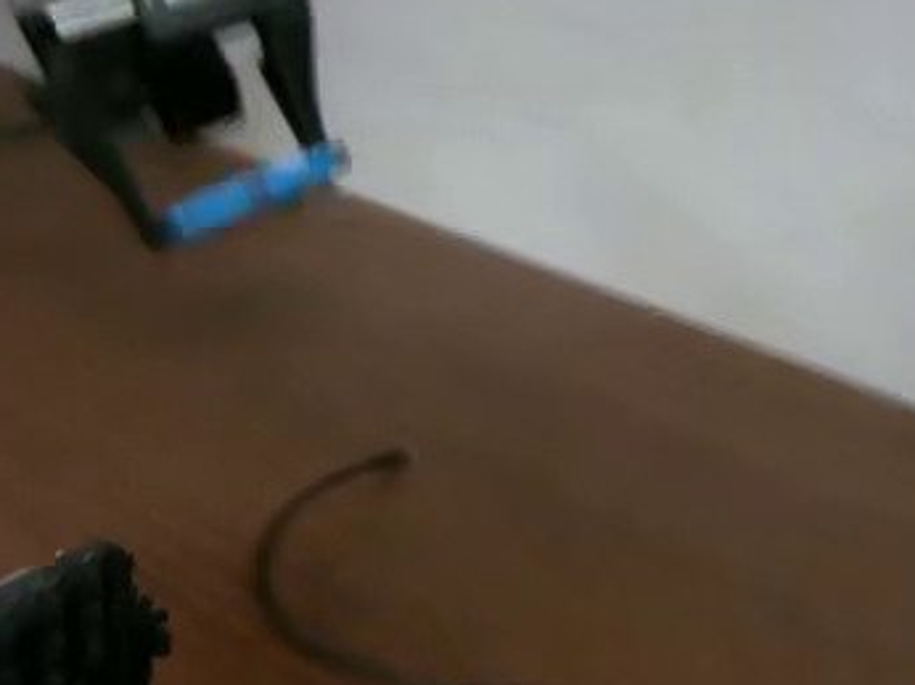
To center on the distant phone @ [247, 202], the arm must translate left.
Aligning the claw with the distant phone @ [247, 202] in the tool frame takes 12cm left and 4cm down.
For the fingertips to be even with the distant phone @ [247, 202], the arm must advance 24cm.
